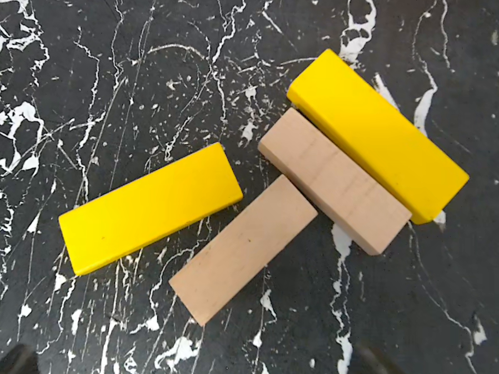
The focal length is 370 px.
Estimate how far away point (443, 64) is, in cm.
21.1
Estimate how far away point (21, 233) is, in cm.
20.5
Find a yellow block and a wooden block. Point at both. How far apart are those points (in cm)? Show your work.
Yellow block: pixel (174, 196), depth ≈ 18.9 cm
Wooden block: pixel (278, 212), depth ≈ 18.4 cm
Gap across the image ≈ 5.2 cm
Depth gap = 18.9 − 18.4 = 0.5 cm
Distance = √(gap across the image² + depth gap²) = √(5.2² + 0.5²) = 5.2 cm
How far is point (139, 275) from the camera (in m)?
0.194
